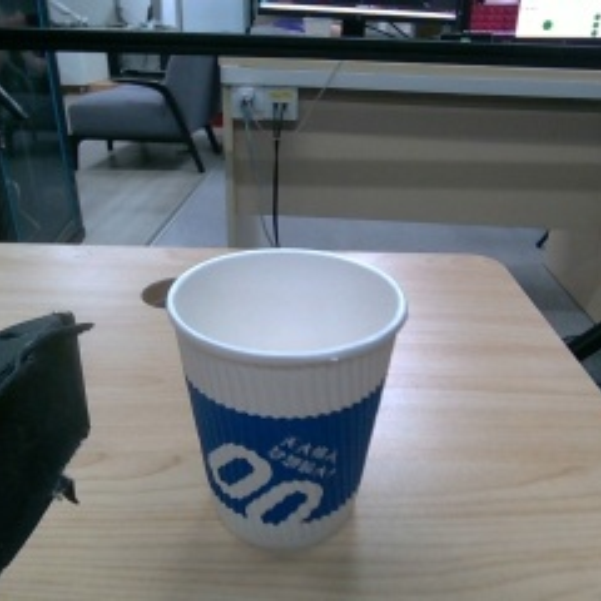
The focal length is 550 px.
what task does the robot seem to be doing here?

probably reaching for a cup

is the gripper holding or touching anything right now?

no, it doesn't seem to be holding or touching anything.

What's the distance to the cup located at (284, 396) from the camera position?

15.7cm

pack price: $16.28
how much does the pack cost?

$16.28

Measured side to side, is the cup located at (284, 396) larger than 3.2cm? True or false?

True

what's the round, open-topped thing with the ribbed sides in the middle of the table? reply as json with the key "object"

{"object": "paper cup"}

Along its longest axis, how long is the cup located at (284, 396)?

10.8cm

